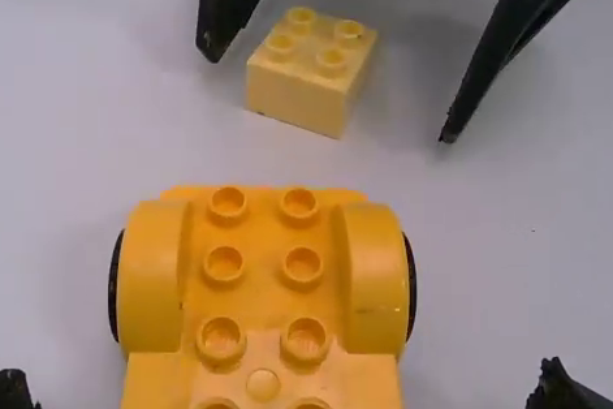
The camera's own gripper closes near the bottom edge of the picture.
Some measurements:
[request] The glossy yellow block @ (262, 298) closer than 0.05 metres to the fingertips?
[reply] Yep
